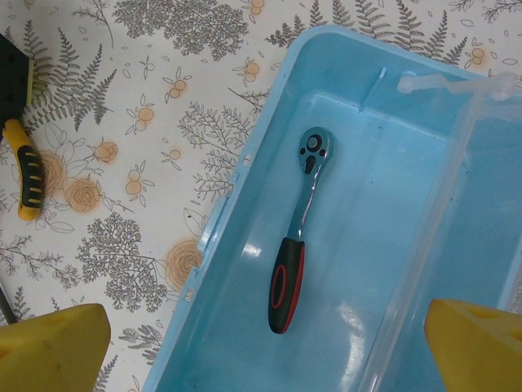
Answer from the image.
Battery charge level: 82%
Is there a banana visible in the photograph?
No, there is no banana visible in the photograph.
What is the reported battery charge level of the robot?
The reported battery charge level is 82%.
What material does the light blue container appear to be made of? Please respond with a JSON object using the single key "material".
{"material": "plastic"}
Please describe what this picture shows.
The picture shows a ratchet wrench with a black and red handle lying in a light blue container on a surface with a floral pattern, with yellow gripper fingers at the lower edges.
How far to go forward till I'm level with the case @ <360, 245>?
12.9 centimetres
